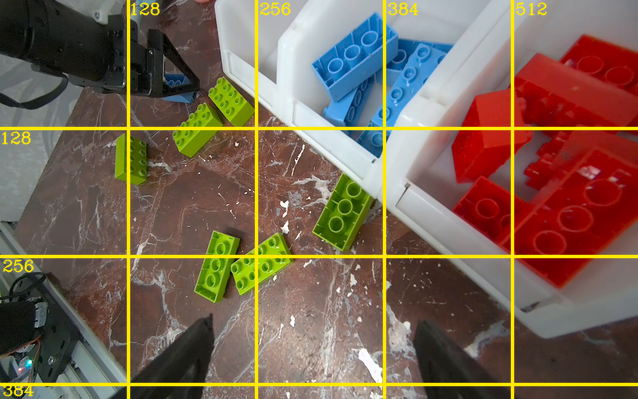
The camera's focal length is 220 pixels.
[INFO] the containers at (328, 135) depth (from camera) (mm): 191
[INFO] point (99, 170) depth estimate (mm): 393
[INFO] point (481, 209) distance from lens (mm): 155
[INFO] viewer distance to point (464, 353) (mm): 71
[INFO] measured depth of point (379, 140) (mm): 206
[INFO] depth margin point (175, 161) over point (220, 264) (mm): 82
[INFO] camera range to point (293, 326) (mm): 208
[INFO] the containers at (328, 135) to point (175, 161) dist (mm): 246
